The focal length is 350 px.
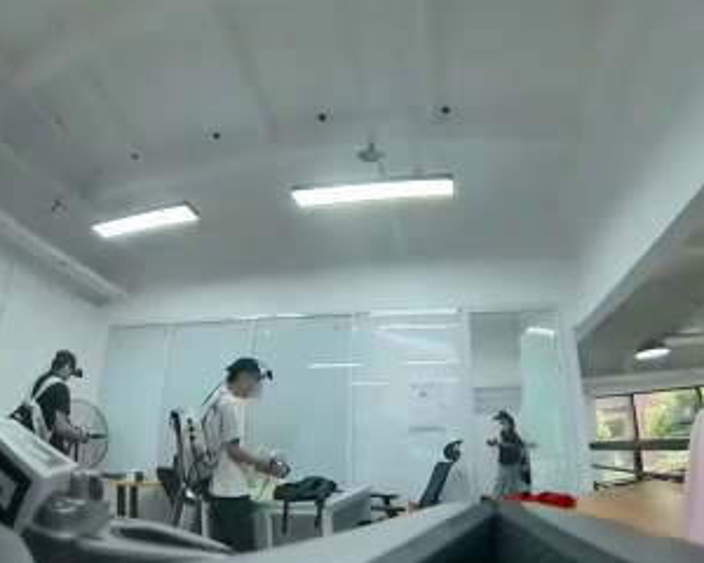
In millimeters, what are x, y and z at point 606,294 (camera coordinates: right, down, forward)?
(1996, 60, 2332)

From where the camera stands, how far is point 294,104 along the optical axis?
11.111 ft

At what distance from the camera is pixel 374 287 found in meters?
4.00

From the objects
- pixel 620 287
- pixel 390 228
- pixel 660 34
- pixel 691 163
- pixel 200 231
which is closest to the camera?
pixel 691 163

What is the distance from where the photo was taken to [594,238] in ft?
8.56

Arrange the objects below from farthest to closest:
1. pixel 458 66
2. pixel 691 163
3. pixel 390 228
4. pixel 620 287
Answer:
pixel 390 228 → pixel 458 66 → pixel 620 287 → pixel 691 163

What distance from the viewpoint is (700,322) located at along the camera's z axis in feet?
13.78

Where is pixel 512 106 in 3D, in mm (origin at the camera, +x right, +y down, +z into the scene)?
(1337, -1654, 2890)

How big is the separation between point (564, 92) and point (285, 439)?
4.26 m

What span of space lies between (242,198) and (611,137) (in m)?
3.98

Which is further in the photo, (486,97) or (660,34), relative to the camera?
(486,97)

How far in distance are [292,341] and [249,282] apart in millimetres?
1014

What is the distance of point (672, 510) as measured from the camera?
2.660 feet

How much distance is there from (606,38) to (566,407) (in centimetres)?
331.9

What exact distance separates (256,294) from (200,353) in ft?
3.18

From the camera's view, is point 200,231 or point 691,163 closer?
point 691,163

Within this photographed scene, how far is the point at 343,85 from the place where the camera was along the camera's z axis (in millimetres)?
3123

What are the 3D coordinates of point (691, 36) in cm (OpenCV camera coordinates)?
(159.7, -143.3, 113.0)

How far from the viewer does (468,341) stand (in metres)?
3.41

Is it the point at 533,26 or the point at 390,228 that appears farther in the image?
the point at 390,228

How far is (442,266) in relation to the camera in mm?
3858

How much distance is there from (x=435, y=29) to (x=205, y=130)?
247.5cm

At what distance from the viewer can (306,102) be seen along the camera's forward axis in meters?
3.34
